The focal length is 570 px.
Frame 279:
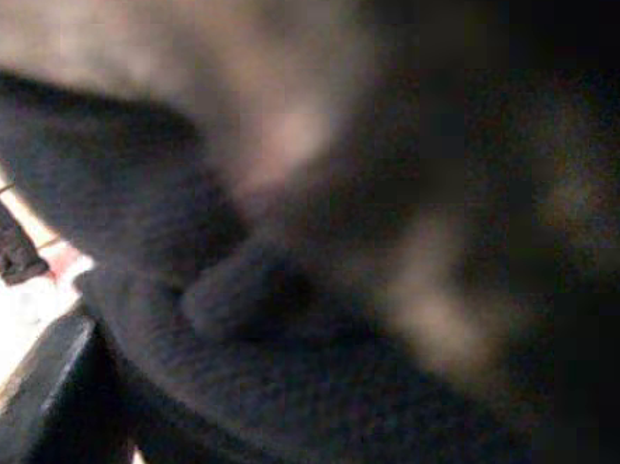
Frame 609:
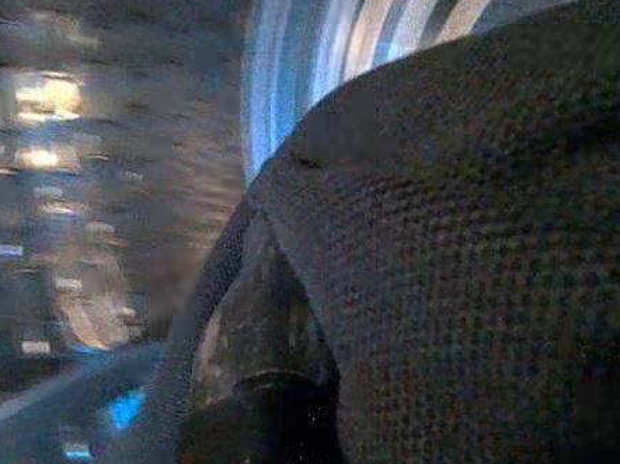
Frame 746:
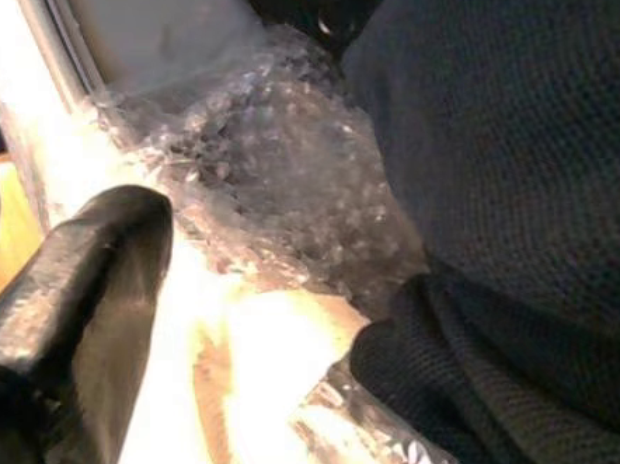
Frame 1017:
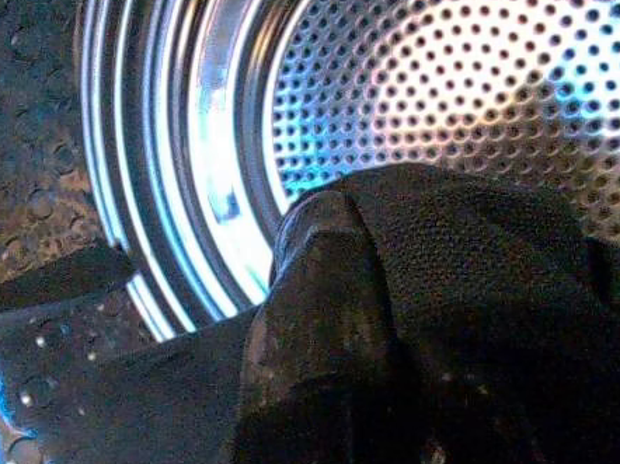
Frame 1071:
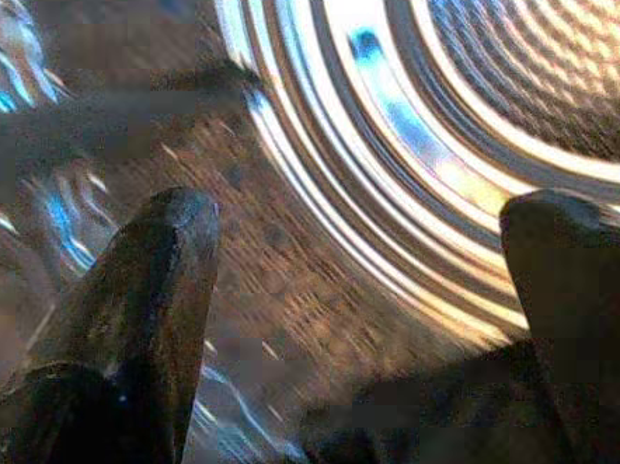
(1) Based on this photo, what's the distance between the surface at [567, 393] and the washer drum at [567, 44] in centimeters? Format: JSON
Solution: {"answer_cm": 38.1}
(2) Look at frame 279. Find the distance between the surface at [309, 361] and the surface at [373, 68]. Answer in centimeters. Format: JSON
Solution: {"answer_cm": 3.4}
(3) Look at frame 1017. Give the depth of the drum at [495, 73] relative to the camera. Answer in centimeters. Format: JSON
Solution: {"answer_cm": 42.4}
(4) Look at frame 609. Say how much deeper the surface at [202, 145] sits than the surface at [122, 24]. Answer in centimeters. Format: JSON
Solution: {"answer_cm": 6.2}
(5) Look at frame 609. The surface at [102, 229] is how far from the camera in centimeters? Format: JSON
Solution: {"answer_cm": 41.0}
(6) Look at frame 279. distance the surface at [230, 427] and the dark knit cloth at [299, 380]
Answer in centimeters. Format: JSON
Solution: {"answer_cm": 0.9}
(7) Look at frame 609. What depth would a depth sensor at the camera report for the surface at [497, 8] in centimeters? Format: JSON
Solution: {"answer_cm": 45.8}
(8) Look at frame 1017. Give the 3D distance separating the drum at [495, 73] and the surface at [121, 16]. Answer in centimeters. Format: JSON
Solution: {"answer_cm": 29.2}
